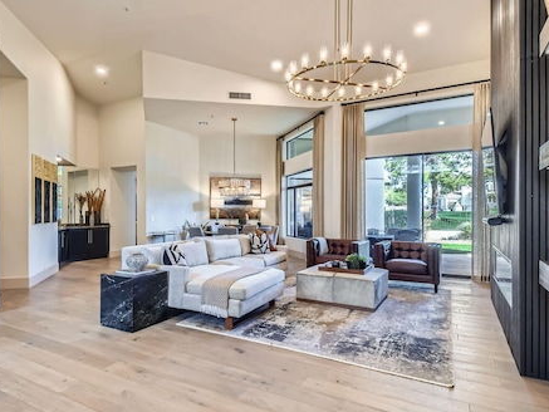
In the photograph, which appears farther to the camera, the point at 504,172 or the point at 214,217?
the point at 214,217

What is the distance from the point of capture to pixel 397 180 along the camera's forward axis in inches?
325

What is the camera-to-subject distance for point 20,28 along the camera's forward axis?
5304 mm

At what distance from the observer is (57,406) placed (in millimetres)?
2183

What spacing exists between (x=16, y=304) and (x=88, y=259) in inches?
175

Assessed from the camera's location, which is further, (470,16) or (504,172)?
(470,16)

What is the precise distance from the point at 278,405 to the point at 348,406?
467 millimetres

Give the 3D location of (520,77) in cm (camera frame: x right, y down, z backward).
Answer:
(194, -102, -313)

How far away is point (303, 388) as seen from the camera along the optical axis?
2607 mm

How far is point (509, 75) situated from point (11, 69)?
6.52 metres

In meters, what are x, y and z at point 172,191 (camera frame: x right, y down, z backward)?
(-2.95, -0.40, -10.00)

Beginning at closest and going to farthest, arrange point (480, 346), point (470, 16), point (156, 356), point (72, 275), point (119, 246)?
point (156, 356)
point (480, 346)
point (470, 16)
point (72, 275)
point (119, 246)

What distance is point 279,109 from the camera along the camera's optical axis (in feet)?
27.3

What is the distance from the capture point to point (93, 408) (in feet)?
7.15

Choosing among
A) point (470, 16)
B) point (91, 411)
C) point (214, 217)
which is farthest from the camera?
point (214, 217)

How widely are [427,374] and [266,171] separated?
9094 millimetres

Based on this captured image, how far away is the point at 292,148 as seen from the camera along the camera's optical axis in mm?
11118

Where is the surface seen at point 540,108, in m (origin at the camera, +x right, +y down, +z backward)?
(2.04, -0.75, -3.06)

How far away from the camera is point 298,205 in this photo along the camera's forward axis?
1066 centimetres

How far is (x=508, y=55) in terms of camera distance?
378 centimetres

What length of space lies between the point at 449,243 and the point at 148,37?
691 cm

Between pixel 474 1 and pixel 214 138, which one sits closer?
pixel 474 1

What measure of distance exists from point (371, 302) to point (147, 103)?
5681 millimetres
